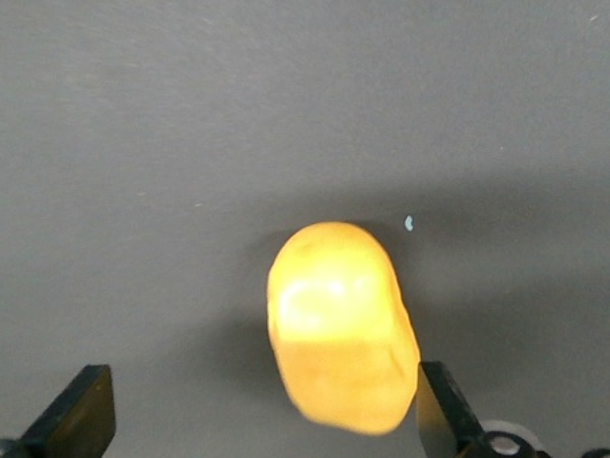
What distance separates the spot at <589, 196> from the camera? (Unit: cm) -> 23.8 cm
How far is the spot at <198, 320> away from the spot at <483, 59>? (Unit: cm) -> 17.9 cm
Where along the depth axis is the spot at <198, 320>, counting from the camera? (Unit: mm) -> 255 mm
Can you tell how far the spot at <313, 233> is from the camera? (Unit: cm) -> 21.1 cm
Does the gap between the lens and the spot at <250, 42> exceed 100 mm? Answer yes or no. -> yes
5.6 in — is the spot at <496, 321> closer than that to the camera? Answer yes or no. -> no
